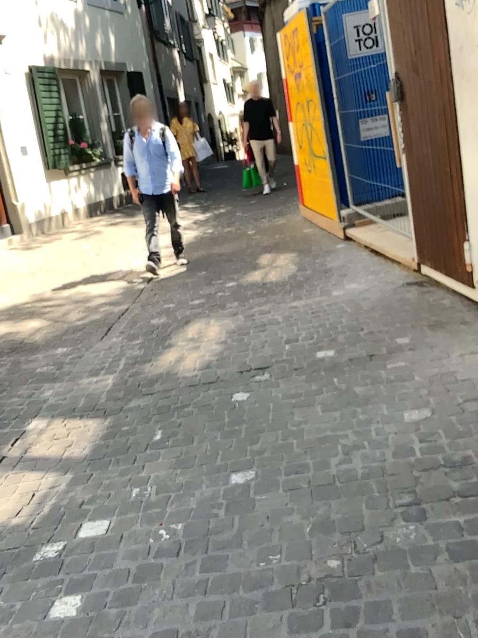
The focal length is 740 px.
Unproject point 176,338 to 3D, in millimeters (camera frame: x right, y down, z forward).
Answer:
(-412, 131, 4916)

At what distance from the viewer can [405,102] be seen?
14.8ft

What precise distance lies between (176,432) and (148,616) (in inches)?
52.3

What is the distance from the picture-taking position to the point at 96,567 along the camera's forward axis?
2.44 m

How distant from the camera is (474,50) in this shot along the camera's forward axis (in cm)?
353

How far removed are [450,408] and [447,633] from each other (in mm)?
1374

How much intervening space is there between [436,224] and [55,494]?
2816 mm

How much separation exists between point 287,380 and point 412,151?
1.77 meters

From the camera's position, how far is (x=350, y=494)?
258 cm

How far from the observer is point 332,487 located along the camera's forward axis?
2.65 m

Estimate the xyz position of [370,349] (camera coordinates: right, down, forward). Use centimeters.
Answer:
(71, 16, 399)

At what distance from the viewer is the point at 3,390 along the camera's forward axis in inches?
177

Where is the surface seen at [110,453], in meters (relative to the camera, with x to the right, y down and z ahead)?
(-0.58, 0.60, 3.35)

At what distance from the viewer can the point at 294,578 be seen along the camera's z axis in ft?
7.17

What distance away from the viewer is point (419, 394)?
3306 mm

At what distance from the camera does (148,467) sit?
3120 mm
